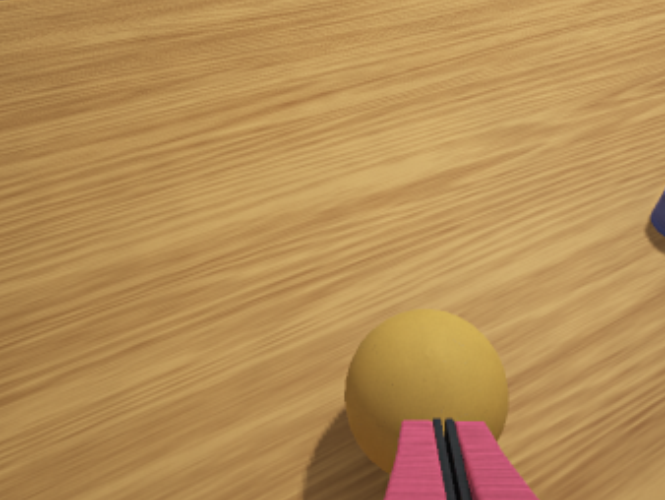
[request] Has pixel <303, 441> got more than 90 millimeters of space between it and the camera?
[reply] Yes
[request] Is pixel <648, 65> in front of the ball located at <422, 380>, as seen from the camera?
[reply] No
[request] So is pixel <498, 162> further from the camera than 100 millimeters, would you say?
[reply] Yes
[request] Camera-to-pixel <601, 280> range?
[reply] ~217 millimeters
